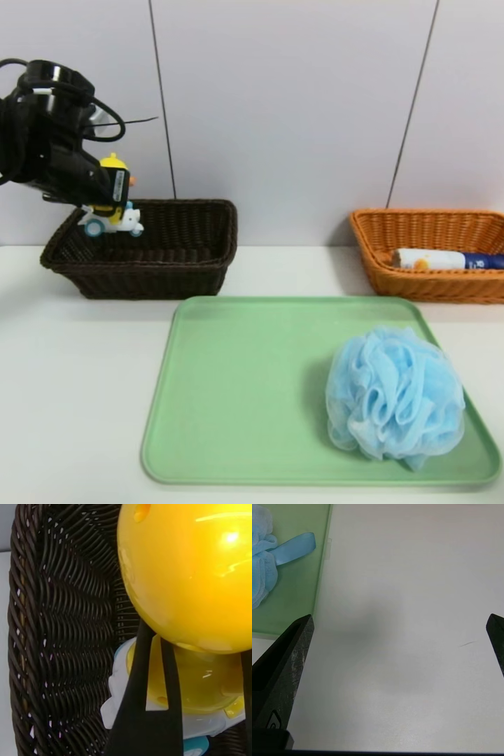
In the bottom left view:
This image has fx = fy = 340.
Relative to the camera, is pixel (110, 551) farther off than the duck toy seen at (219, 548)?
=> Yes.
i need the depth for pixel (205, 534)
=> 9.1cm.
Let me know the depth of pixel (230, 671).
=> 13.9cm.
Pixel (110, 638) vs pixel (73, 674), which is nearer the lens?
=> Pixel (73, 674).
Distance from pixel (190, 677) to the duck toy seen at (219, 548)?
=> 6.8cm.
